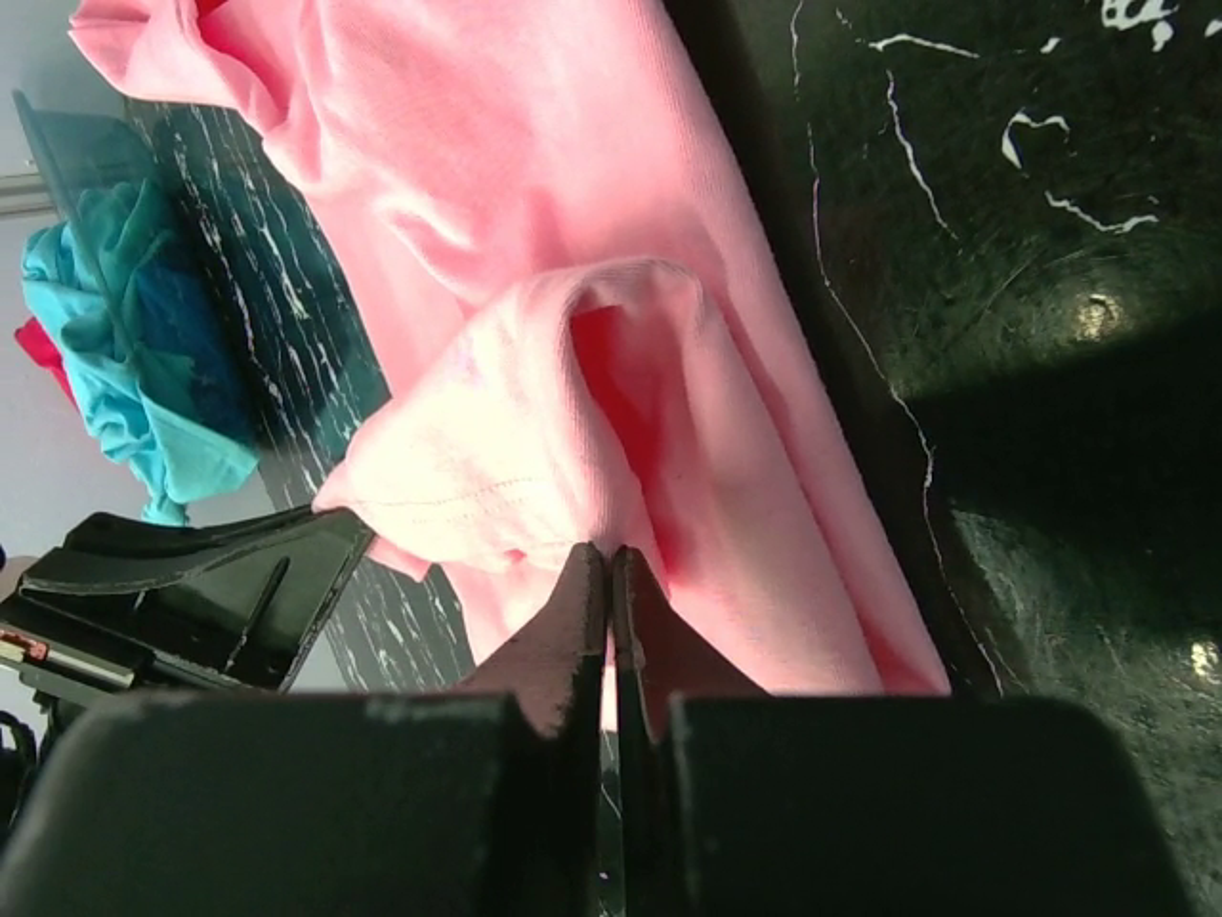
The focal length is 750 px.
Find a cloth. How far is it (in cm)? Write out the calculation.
Pixel: (86, 268)
Edges: (78, 207), (193, 501)
Apparent size = sqrt((193 - 78)^2 + (501 - 207)^2) = 316 px
Actual size ≈ 25.8 cm
Depth = focal length * actual size / apparent size = 750 * 25.8 / 316 = 61.2 cm
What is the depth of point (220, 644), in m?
0.282
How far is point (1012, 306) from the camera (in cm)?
10.8
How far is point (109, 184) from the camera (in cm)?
64.2
